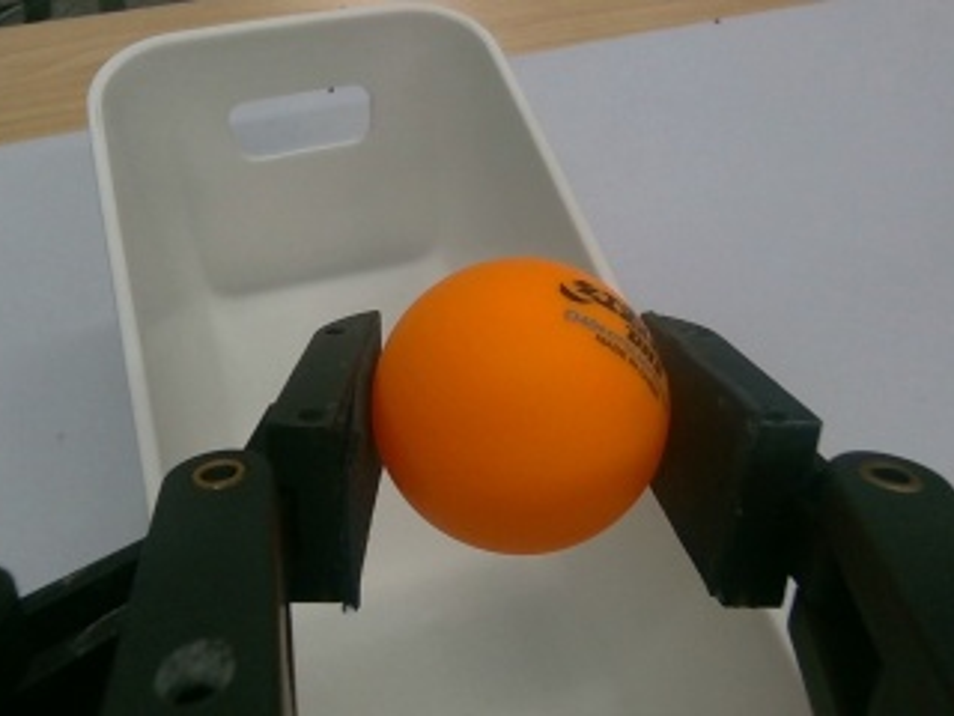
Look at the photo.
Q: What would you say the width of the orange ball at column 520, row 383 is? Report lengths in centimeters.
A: Roughly 4.0cm.
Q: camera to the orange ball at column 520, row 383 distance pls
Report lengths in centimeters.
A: About 8.1cm from the camera.
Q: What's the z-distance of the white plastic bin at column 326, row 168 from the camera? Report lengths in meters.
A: It's about 0.208m away.
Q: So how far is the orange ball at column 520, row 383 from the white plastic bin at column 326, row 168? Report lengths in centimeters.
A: Roughly 15.1cm in a straight line.
